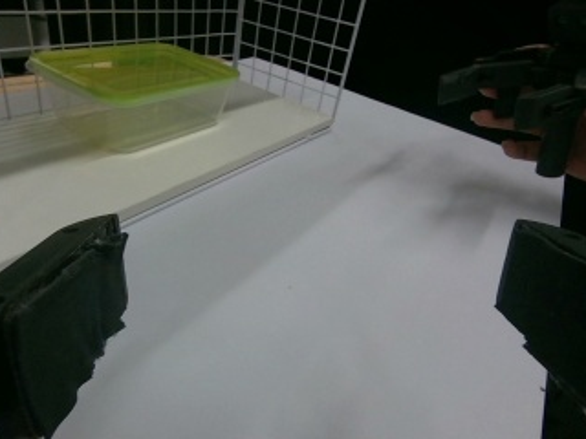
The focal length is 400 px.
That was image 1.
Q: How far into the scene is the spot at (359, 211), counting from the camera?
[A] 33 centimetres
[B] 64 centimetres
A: A
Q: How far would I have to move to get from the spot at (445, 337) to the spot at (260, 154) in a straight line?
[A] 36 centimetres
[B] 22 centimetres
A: B
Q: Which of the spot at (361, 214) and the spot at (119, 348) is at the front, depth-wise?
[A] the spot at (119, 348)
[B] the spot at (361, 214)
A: A
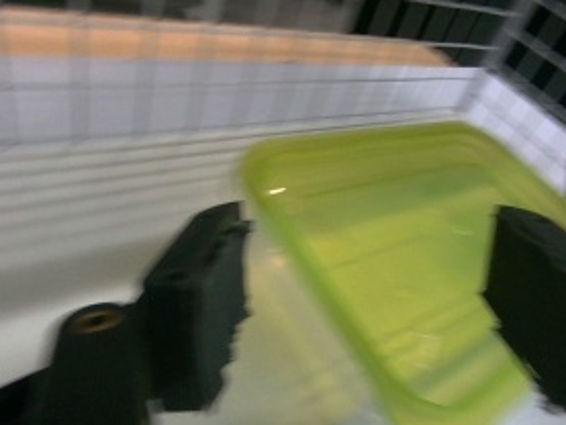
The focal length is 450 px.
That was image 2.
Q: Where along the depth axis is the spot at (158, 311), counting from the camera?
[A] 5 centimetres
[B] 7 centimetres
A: B
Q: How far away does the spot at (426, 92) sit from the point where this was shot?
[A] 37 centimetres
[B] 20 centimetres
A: A
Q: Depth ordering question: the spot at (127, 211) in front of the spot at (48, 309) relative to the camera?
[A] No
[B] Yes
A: A
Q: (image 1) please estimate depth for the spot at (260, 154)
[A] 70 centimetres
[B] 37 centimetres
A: B
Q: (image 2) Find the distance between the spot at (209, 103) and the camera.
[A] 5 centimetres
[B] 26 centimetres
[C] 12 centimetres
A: B
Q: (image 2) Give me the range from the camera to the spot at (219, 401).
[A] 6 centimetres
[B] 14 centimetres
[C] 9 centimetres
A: B
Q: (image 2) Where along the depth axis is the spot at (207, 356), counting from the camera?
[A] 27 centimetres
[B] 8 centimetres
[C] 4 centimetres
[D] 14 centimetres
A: B
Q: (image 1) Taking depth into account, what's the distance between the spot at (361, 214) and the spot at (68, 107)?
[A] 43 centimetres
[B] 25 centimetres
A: B
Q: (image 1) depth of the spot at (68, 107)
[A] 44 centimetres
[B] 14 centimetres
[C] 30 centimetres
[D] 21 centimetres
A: C
